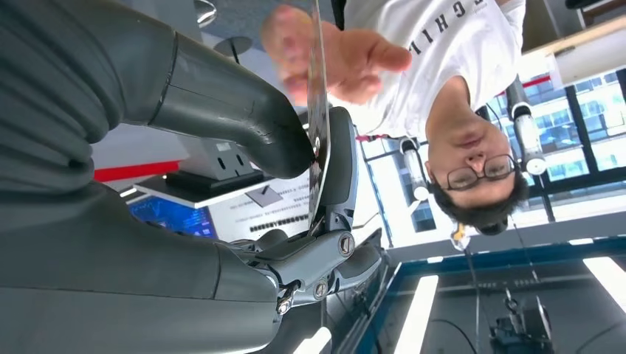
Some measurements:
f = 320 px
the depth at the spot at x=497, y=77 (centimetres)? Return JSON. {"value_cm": 71.7}
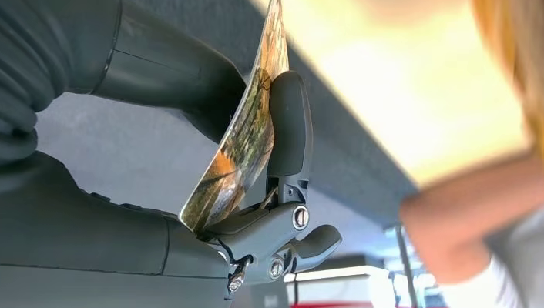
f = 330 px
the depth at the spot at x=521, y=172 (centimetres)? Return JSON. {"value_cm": 40.0}
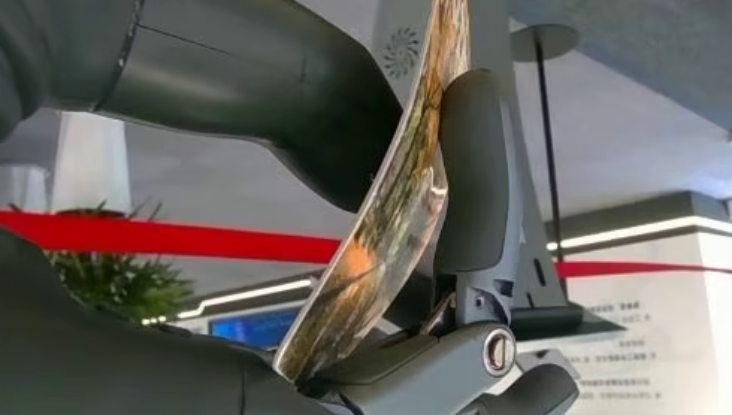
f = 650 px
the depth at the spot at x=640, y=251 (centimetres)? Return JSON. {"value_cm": 523.3}
